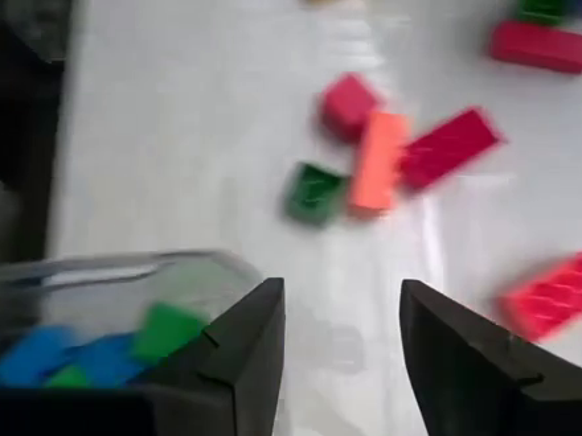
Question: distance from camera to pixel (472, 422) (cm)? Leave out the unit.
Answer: 7.2

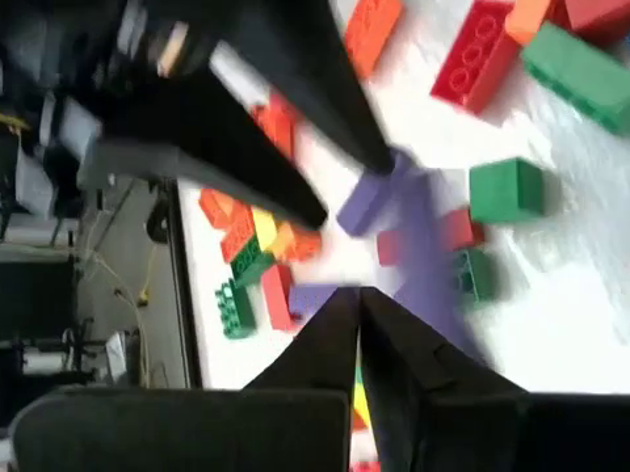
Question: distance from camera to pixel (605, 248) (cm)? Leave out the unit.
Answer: 21.6

